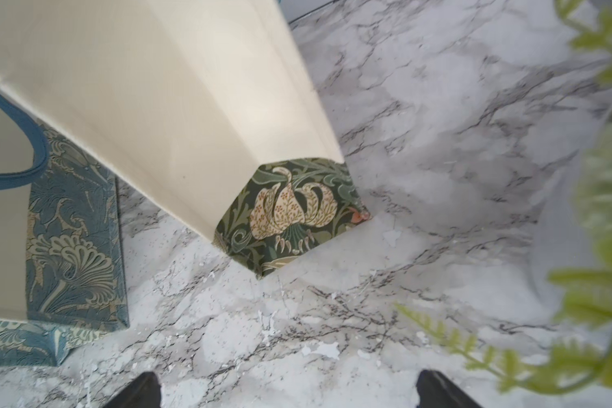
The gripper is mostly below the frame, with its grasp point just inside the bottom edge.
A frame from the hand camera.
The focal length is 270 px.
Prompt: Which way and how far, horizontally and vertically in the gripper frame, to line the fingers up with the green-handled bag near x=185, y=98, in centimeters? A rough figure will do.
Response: left 5 and up 8

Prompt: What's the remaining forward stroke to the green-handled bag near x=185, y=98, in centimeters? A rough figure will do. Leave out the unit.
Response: 9

